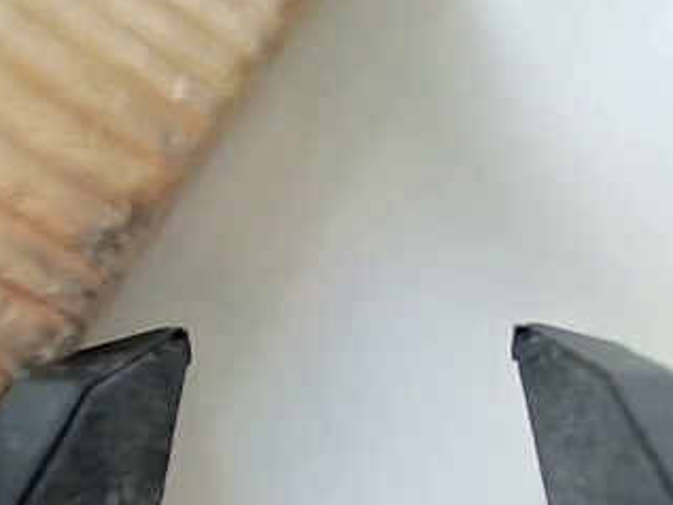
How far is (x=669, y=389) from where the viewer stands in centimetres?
6.7

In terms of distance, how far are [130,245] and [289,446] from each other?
0.136 ft

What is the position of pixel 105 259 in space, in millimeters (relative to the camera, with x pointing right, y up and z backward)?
(-31, -1, -90)

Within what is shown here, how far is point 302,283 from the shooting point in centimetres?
11.8

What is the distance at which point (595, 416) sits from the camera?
0.233ft

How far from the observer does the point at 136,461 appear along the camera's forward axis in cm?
7.9

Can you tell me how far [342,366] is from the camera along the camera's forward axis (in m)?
0.114

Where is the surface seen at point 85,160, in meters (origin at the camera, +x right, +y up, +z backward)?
(-0.035, 0.013, -0.095)

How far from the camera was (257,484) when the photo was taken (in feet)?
0.335

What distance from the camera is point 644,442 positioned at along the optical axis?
0.061m

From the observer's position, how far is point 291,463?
0.105 m

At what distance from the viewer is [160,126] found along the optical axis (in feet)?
0.332

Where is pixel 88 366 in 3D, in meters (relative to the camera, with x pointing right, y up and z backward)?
(-0.029, -0.014, -0.077)

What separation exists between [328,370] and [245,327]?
16 mm
